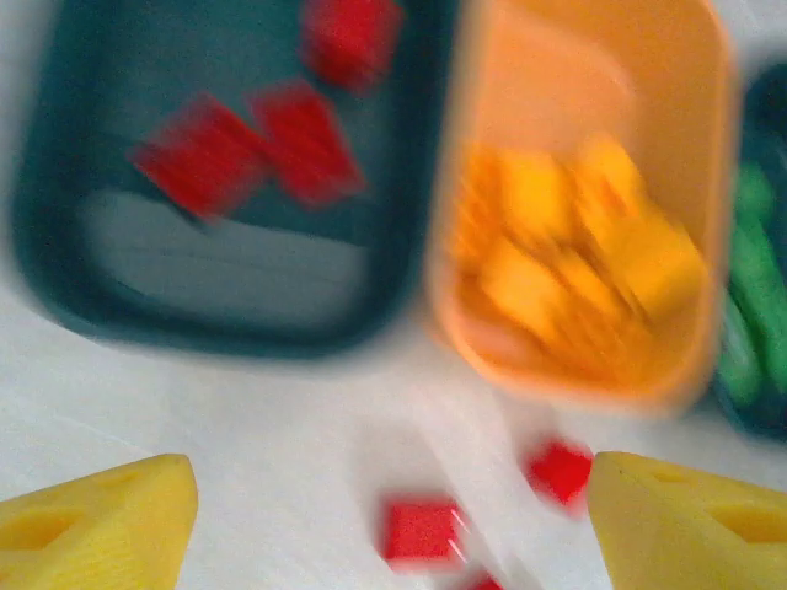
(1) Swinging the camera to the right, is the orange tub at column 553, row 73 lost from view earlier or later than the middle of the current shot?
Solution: later
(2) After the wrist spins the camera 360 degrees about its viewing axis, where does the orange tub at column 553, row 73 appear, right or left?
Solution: right
